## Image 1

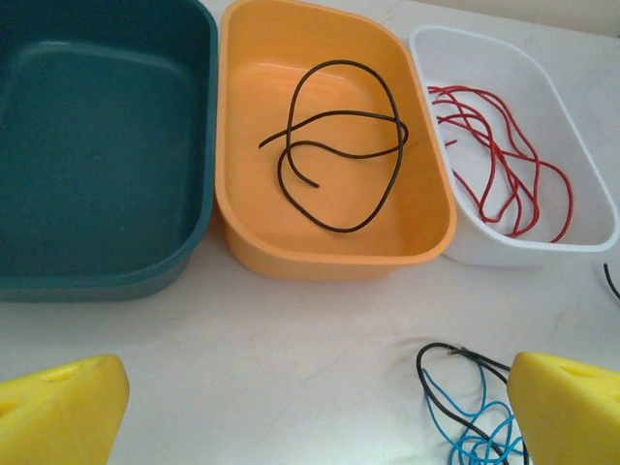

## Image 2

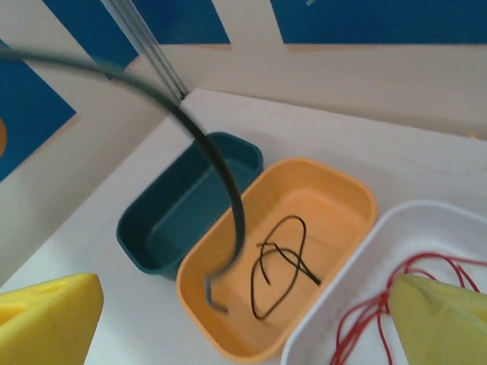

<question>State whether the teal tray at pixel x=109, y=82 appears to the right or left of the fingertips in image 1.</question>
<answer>left</answer>
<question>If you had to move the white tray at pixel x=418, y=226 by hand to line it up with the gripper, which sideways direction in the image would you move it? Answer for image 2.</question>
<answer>left</answer>
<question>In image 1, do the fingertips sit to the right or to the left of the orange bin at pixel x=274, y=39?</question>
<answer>right</answer>
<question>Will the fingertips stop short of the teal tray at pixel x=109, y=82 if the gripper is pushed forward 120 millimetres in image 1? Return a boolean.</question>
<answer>true</answer>
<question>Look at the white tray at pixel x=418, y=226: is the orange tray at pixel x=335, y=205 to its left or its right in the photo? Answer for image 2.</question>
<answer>left</answer>
